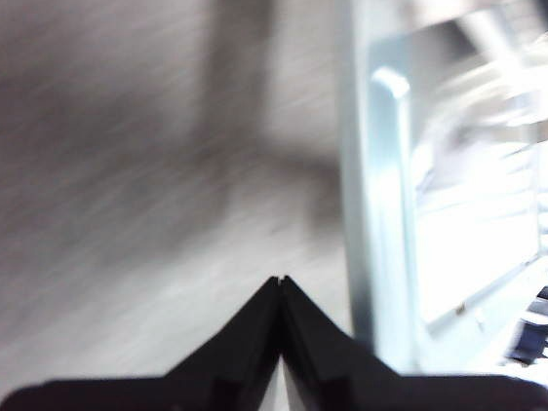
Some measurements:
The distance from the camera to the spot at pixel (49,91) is 4 inches.
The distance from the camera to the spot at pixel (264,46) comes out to 6 inches.
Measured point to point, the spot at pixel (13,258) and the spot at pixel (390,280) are 6 inches apart.
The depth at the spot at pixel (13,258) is 4 inches.
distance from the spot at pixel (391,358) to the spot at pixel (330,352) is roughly 5 inches
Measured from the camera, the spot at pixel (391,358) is 8 inches away.
